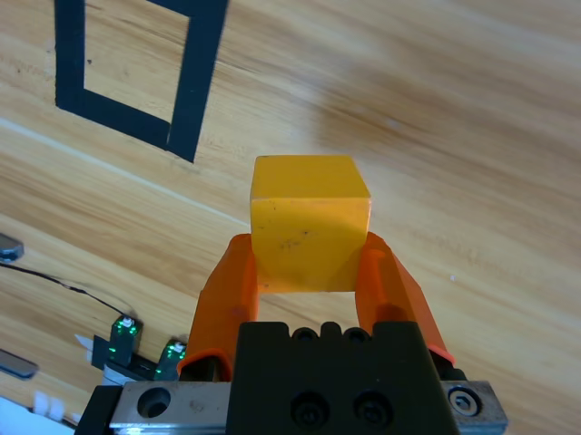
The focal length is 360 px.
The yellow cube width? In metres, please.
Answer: 0.040
